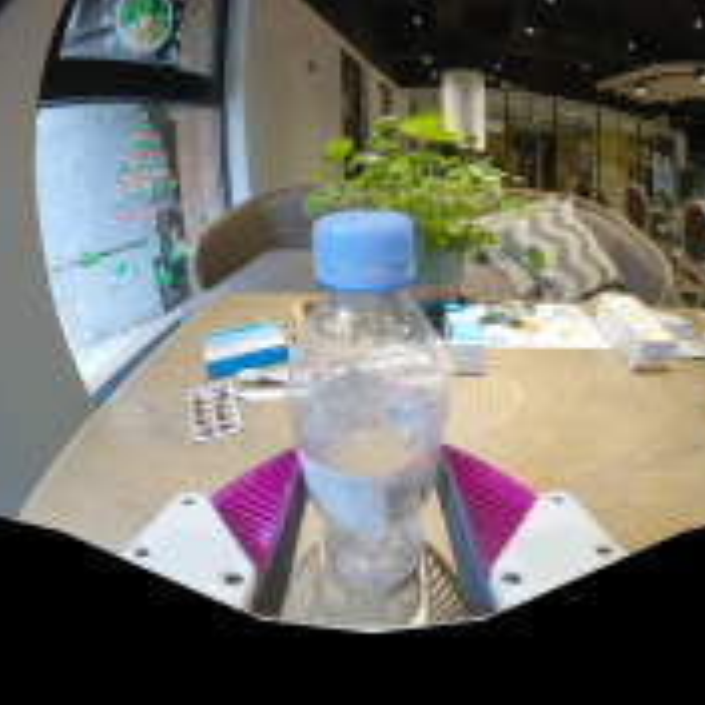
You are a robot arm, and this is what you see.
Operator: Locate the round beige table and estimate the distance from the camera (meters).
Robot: 606,438, 0.27 meters
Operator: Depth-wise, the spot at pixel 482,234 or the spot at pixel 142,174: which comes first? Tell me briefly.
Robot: That's the spot at pixel 482,234.
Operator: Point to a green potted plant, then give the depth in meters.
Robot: 422,182, 0.40 meters
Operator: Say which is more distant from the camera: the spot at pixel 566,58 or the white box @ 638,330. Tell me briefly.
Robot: The spot at pixel 566,58 is the more distant one.
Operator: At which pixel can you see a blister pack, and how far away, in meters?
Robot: 214,410, 0.36 meters
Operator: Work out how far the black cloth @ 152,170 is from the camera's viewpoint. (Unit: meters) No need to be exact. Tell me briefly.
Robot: I can't spot any black cloth.
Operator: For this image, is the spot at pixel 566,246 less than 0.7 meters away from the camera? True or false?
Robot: False.
